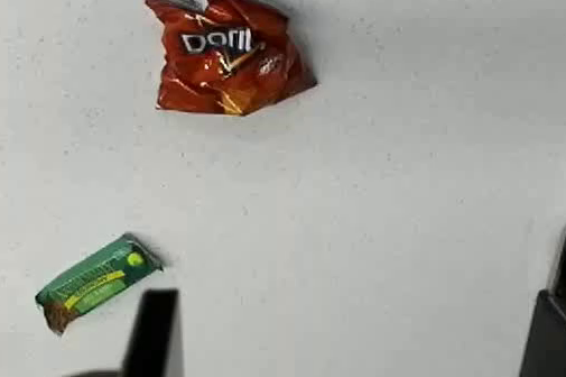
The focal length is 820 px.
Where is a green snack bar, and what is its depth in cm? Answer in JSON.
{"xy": [100, 282], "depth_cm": 75.6}
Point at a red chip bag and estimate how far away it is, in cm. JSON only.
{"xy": [232, 55], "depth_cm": 61.8}
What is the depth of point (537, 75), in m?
0.713
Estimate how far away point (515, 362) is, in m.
0.914
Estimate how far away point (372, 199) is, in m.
0.766
